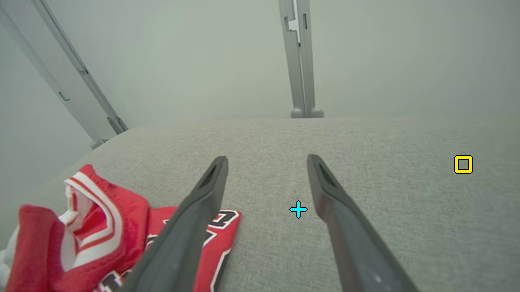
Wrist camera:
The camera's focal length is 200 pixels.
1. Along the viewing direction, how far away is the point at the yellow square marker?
19.6 centimeters
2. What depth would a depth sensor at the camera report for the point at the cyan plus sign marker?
19.5 centimeters
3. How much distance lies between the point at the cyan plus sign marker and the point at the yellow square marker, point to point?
17.6 centimeters
